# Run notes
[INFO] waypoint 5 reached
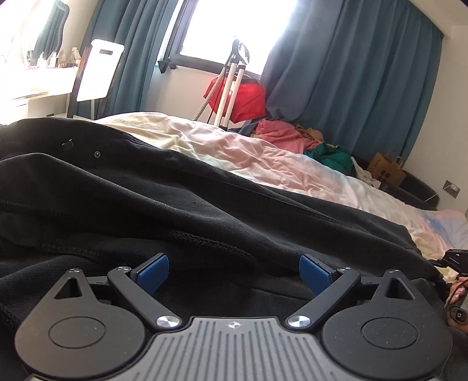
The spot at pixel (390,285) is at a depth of 7.3 cm.
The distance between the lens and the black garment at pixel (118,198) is 17.6 cm.
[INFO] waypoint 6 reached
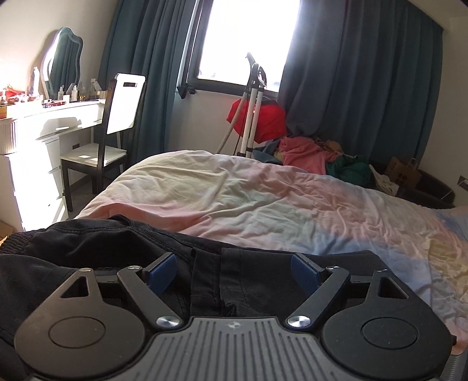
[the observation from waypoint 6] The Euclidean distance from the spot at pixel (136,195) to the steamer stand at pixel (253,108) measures 93.4 cm.
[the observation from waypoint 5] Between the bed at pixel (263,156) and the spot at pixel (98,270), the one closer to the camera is the spot at pixel (98,270).
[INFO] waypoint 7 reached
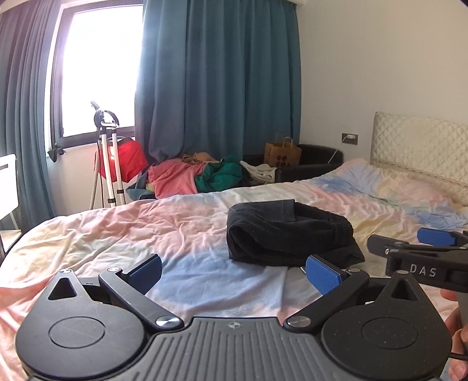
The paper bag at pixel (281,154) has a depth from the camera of 190.9 cm.
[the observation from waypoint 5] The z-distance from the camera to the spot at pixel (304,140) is 142.8 cm.
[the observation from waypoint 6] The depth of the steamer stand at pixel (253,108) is 118.1 cm.
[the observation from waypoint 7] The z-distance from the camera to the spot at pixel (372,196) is 93.1 cm.
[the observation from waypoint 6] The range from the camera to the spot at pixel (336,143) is 159.8 cm.
